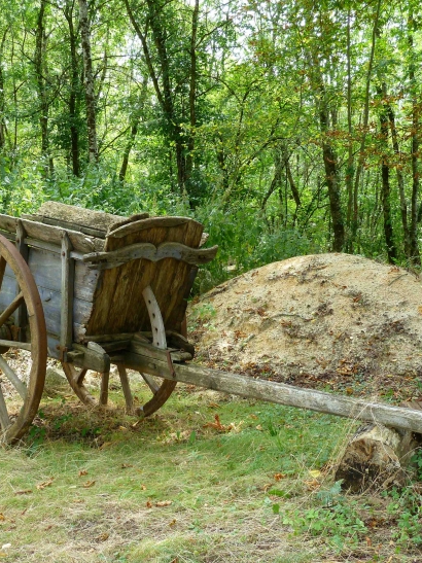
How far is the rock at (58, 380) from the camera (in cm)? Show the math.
Edges: (51, 367), (51, 397)
True span ≈ 32.9 cm
Apparent span = 397 - 367 = 30 px
Focal length ≈ 620 px
Depth = focal length · true span / apparent span = 620 · 32.9 / 30 = 679.9 cm
